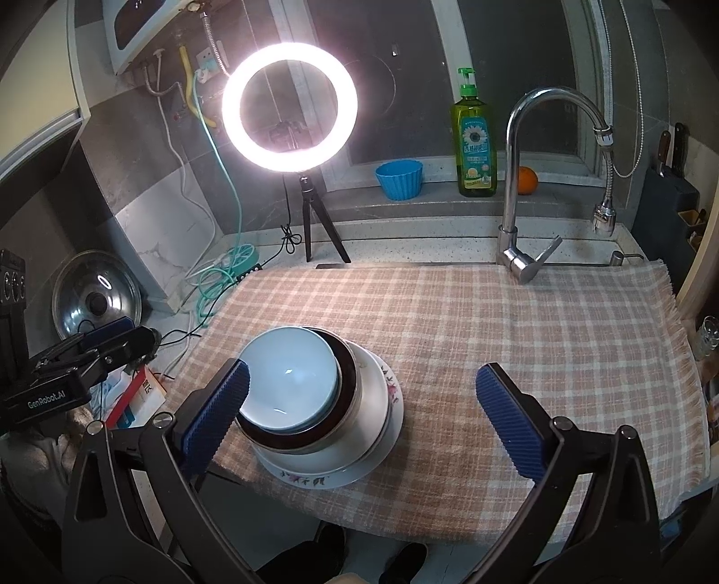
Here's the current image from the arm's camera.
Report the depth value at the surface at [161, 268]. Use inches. It's about 24 in away.
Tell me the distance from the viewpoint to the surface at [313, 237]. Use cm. Around 72 cm.
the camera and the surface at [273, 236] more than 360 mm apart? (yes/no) yes
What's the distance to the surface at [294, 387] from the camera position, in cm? Close to 24 cm.
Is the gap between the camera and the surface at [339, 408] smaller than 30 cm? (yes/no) yes
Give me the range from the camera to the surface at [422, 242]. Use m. It's 0.61 m away.
